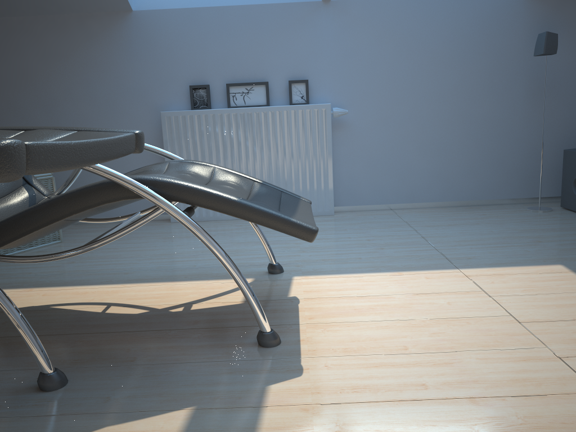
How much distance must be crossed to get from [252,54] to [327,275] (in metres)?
1.97

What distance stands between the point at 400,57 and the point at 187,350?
2.75m

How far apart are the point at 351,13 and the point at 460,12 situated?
0.77 m

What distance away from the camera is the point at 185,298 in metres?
2.04

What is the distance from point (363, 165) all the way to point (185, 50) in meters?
1.52

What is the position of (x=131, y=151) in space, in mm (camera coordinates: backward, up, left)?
(-1102, 142, 346)

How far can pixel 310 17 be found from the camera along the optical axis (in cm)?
350

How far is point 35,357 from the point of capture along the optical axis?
4.49 feet

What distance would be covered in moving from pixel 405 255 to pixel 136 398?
62.3 inches

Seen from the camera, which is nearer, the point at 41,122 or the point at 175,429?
the point at 175,429

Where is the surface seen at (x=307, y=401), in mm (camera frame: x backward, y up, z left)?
(-1255, -468, -50)

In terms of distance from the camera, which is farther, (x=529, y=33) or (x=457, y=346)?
(x=529, y=33)

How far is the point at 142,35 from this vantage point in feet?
11.6

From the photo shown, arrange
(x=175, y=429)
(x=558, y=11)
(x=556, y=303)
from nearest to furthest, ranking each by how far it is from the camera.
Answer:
(x=175, y=429), (x=556, y=303), (x=558, y=11)

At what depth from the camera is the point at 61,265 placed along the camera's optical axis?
265 centimetres

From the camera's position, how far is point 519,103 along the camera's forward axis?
3.61m

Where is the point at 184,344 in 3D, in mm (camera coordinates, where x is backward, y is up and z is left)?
(-1618, -417, 337)

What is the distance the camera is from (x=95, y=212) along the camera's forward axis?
1.75 meters

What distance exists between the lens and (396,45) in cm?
353

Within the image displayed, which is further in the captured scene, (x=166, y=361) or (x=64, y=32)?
(x=64, y=32)

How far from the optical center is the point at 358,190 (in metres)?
3.73

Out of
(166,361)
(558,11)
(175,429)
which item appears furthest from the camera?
(558,11)

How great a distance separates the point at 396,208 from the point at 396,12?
4.58ft
